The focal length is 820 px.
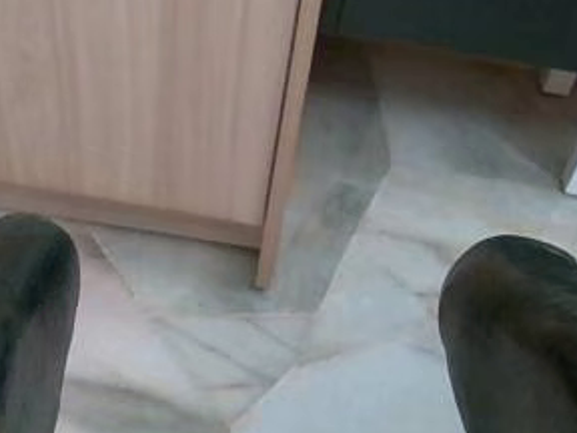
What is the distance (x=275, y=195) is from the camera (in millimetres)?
769

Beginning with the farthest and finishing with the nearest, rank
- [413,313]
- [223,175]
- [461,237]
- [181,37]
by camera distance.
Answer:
[461,237], [413,313], [223,175], [181,37]

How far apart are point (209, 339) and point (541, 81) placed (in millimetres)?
700

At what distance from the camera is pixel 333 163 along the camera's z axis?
1.02m

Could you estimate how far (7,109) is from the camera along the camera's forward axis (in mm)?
730

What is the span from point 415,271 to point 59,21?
0.46 meters

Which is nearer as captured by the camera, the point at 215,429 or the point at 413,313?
the point at 215,429

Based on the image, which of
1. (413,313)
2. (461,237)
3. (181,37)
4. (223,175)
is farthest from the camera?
(461,237)

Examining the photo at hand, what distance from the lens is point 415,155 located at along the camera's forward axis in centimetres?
106.2

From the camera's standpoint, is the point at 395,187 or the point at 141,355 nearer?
the point at 141,355

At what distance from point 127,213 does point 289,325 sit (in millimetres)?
201

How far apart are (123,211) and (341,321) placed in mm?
249

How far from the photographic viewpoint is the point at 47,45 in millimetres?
683

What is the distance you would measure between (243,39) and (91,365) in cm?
33.1

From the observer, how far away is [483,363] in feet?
0.32

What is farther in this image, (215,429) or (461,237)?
(461,237)

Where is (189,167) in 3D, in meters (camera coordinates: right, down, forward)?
(-0.093, -0.046, 0.758)

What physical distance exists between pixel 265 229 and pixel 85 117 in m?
0.20

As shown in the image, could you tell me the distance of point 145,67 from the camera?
69.0 centimetres

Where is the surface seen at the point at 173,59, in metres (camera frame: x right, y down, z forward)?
(-0.097, -0.132, 0.683)

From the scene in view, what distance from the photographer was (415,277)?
0.90 meters

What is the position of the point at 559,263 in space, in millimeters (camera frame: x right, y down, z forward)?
(30, 5, 95)

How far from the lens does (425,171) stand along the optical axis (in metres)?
1.04
